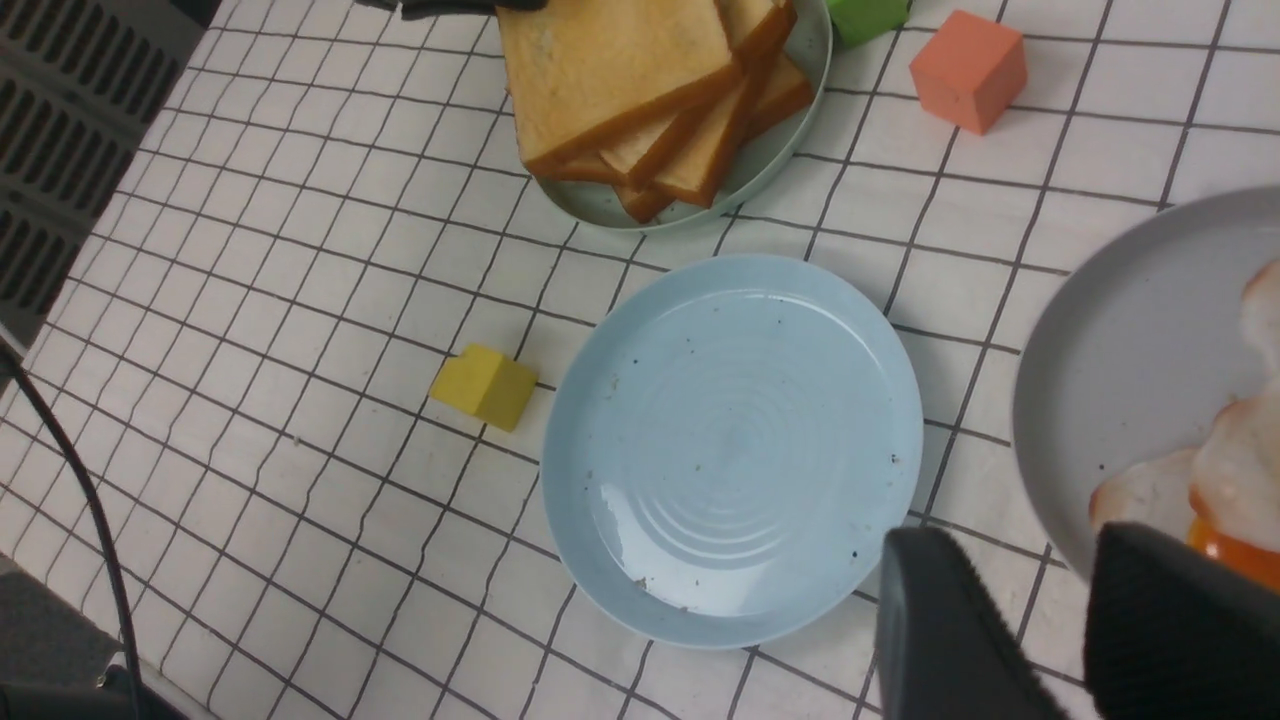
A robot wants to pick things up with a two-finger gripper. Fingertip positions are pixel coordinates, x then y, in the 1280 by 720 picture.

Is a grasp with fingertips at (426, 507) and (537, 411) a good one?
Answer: No

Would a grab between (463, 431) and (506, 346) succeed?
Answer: Yes

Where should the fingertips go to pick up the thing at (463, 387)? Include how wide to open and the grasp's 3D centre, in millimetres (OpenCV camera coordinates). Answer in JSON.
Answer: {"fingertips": [[472, 449], [521, 340]], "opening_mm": 65, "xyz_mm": [-88, 10, 493]}

